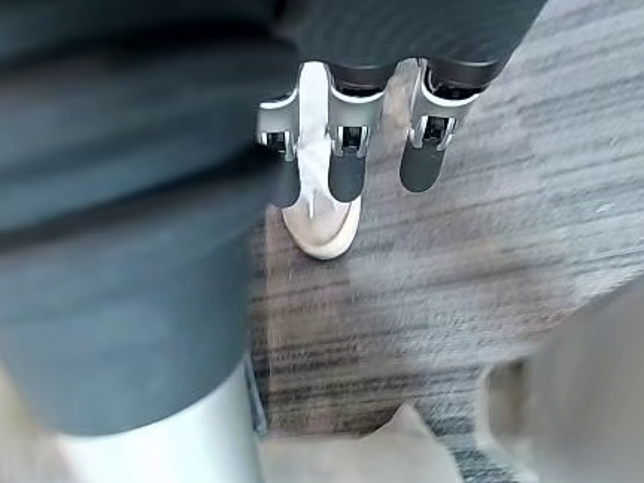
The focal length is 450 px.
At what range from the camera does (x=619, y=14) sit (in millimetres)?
526

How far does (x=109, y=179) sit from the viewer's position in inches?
1.95

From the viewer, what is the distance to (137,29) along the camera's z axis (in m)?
0.044

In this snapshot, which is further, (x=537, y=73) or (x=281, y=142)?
(x=537, y=73)

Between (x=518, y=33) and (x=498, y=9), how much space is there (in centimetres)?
1.2

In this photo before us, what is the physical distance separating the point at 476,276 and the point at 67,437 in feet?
1.565

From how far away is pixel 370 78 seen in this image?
136 millimetres

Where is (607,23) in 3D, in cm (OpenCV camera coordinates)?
(33.2, -25.5, 52.8)

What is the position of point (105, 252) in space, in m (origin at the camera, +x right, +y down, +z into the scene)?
(-0.025, 0.001, 0.051)

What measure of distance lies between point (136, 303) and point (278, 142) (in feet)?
0.288

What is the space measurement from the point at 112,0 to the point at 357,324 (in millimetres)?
504

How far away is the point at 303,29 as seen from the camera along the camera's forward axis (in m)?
0.067

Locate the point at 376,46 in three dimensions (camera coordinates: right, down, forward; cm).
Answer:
(1.0, -3.6, 8.2)

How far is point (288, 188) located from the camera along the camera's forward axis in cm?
16.7

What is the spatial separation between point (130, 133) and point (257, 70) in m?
0.018

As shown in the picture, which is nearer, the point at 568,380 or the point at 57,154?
the point at 57,154

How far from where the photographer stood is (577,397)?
0.128m

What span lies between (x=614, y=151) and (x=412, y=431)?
360mm

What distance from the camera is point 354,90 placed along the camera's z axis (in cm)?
14.5

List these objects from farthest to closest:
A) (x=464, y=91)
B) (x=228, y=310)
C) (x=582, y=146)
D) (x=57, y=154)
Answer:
(x=582, y=146), (x=464, y=91), (x=228, y=310), (x=57, y=154)

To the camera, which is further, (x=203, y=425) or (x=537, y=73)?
(x=537, y=73)

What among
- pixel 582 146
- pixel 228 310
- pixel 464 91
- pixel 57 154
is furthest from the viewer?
pixel 582 146

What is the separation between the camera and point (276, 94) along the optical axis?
0.207 feet
